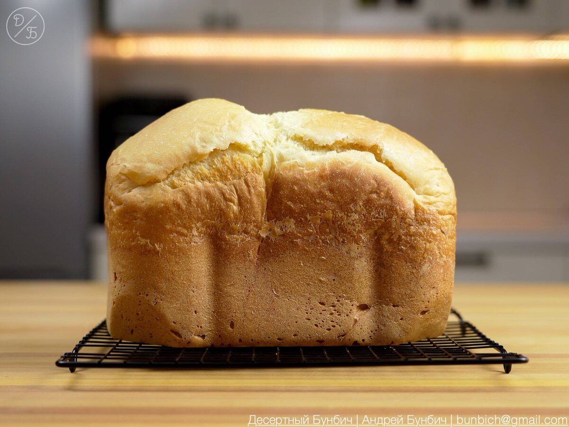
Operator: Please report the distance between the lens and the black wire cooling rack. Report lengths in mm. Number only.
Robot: 442
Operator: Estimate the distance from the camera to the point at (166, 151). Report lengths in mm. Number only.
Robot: 448
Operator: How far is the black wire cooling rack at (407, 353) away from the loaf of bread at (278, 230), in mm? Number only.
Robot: 93
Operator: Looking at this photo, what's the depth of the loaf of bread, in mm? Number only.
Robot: 460
